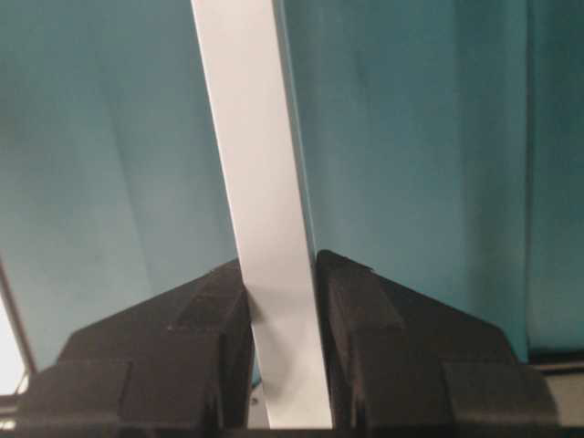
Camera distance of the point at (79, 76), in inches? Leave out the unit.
18.8
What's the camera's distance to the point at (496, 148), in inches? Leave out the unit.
18.8
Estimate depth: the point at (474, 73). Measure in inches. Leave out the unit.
18.0
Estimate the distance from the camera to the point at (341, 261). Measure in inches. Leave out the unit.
5.2
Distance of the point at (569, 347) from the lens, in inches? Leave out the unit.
21.1
